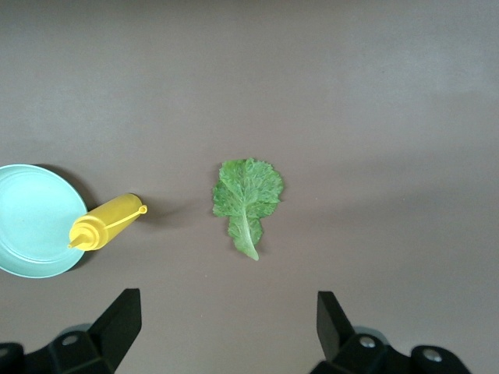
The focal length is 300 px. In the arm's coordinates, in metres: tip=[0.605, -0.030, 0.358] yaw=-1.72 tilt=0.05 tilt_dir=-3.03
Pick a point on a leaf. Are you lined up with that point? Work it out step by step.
Leaf: at (248, 187)
Going straight down, the gripper lands at: (240, 190)
Gap right in the image: about 0.014 m
Gap up in the image: about 0.004 m
Image right, in the arm's axes = (cos(yaw), sin(yaw)) = (cos(-1.72), sin(-1.72)) = (-0.149, -0.989)
Image up, in the arm's axes = (-sin(yaw), cos(yaw)) = (0.989, -0.149)
Move = gap right * image right + gap up * image up = 0.014 * (-0.149, -0.989) + 0.004 * (0.989, -0.149) = (0.002, -0.014) m
Target = tip + move = (0.605, -0.030) + (0.002, -0.014) = (0.607, -0.044) m
Length of the move = sqrt(0.002^2 + (-0.014)^2) = 0.014 m
Lined up (within 0.02 m)? 0.014 < 0.02, so yes
